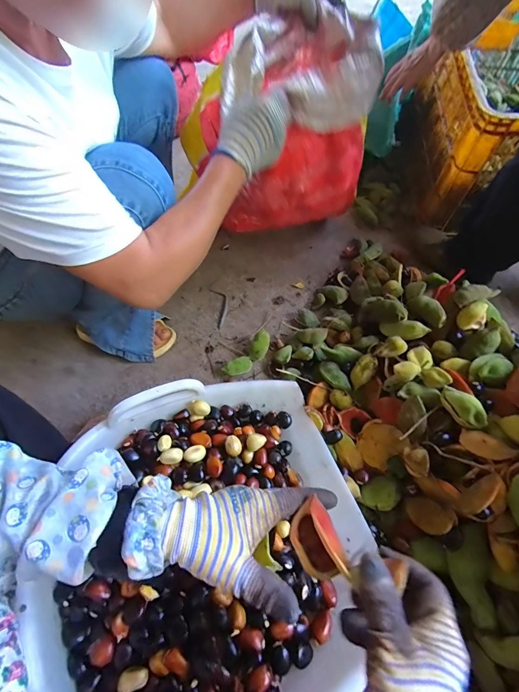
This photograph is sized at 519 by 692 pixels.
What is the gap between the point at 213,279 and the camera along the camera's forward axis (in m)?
0.864

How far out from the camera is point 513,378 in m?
0.483

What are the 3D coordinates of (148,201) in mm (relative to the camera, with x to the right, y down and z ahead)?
(-157, -204, 446)

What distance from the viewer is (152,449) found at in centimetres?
45.8

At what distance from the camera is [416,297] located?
625 millimetres

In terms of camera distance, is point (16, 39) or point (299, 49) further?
point (299, 49)

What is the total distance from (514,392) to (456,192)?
0.575m

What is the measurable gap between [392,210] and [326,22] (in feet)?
1.537

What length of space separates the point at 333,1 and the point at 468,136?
1.295ft

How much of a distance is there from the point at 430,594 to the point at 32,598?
1.317 ft

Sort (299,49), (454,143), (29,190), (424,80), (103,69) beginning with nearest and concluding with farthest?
1. (29,190)
2. (103,69)
3. (299,49)
4. (454,143)
5. (424,80)

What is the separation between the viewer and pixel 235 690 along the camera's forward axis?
0.343m

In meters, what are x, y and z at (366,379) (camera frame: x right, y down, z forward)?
(0.205, 0.064, 0.601)

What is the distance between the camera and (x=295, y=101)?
1.567ft

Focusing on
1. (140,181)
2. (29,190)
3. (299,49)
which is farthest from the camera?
(299,49)

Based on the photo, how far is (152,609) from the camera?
36.0cm

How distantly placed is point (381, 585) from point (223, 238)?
864 mm

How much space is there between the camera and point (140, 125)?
62.3cm

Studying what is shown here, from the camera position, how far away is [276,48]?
0.614 m

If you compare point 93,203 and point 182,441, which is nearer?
point 93,203

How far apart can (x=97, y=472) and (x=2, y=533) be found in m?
0.073

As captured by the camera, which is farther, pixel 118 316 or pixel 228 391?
pixel 118 316

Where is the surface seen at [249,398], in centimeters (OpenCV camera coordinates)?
(-1.7, 9.0, 54.3)
